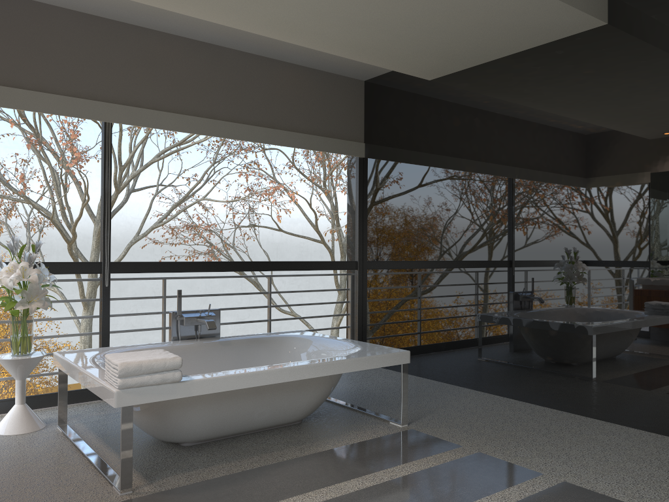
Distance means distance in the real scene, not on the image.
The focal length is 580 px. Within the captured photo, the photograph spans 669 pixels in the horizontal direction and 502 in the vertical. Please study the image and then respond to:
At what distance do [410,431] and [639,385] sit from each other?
1558mm

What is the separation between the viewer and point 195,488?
112 inches

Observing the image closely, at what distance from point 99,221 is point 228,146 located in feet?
16.6

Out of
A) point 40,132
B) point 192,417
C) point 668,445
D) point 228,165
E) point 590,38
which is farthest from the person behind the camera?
point 40,132

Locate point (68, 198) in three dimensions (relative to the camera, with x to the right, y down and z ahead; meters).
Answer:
(-2.73, -0.48, 5.95)

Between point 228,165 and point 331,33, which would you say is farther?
point 228,165

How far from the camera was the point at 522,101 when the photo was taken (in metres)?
4.61

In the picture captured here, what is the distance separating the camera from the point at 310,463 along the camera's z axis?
126 inches

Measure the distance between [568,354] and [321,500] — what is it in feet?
7.85

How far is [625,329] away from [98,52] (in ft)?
14.4

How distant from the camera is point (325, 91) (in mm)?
5858

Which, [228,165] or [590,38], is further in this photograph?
[228,165]

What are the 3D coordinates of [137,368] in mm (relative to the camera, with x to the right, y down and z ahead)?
(-948, 592, 2788)

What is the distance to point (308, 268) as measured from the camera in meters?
5.75

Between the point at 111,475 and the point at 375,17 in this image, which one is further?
the point at 375,17

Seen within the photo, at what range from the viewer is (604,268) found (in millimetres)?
4061

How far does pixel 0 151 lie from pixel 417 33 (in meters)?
4.27

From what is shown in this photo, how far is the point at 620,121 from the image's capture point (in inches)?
157

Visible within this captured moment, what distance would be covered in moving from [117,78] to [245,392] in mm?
2774

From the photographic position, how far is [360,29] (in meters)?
4.20

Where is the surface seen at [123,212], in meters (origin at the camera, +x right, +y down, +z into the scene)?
(-2.25, -0.35, 6.18)

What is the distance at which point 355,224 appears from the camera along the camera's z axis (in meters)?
10.6

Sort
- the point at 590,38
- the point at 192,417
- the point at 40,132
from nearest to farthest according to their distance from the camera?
the point at 192,417 → the point at 590,38 → the point at 40,132
